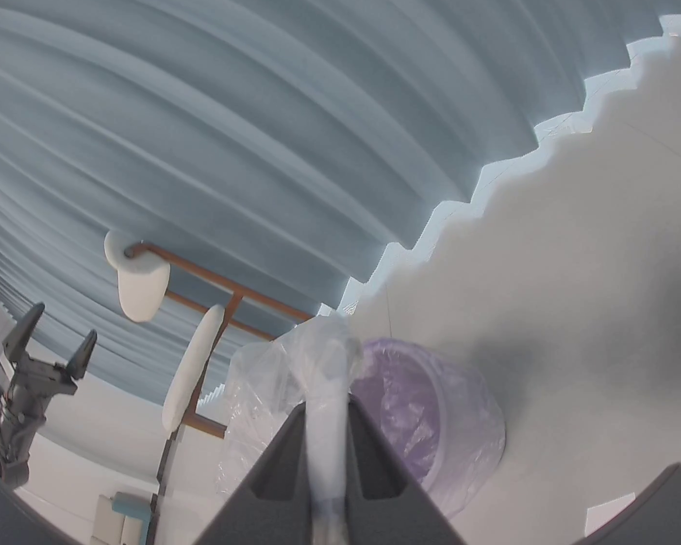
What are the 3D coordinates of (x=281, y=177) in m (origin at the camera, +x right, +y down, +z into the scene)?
(-0.160, -0.259, 0.648)

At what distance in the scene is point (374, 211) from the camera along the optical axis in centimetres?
66.2

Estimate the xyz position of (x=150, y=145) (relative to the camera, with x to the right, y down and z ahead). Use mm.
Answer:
(-497, -335, 511)

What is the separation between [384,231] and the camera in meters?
0.726

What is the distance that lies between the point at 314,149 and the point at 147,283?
2.238ft

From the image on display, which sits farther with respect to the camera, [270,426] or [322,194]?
[322,194]

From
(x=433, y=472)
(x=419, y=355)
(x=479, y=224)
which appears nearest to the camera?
(x=433, y=472)

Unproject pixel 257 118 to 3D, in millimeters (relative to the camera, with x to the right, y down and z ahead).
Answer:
(-179, -338, 481)

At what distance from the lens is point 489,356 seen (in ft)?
1.415

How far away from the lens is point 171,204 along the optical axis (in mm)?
661

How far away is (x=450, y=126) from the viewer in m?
0.553

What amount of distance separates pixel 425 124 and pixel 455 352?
51.6 cm

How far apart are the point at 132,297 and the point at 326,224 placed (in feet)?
2.383

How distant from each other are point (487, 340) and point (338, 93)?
59.7 cm

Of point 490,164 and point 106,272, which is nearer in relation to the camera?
point 490,164

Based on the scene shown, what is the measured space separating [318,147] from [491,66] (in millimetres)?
427

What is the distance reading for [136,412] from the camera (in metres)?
2.242

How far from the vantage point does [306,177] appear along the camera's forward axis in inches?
25.04

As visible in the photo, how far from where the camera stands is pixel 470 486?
248 mm

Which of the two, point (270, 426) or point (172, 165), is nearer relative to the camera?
point (270, 426)

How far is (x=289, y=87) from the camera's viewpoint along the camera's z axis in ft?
1.586

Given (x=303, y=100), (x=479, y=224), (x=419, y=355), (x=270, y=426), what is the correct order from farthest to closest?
(x=479, y=224) → (x=303, y=100) → (x=419, y=355) → (x=270, y=426)

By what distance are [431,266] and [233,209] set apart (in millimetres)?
606
